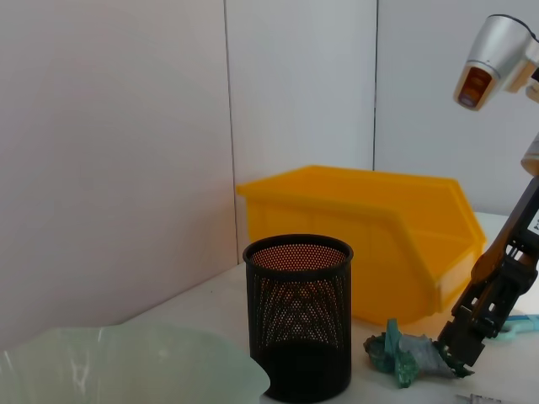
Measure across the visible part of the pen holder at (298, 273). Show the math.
True size ≈ 7.6 cm
Opposite edges: (248, 318), (350, 318)
Apparent size = 350 - 248 = 102 px
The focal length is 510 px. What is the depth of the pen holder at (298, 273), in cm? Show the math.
Depth = focal length × true size / apparent size = 510 × 7.6 / 102 = 38.0 cm
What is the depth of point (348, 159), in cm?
87.1
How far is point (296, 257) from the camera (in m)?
0.429
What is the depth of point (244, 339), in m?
0.468
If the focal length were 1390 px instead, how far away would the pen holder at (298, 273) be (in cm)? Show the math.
Depth = focal length × true size / apparent size = 1390 × 7.6 / 102 = 103.6 cm
